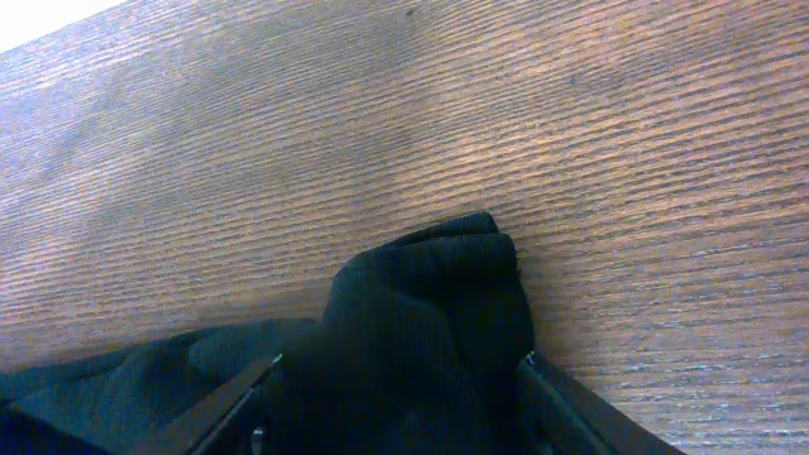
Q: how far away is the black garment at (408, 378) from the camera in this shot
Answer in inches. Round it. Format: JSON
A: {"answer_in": 4}
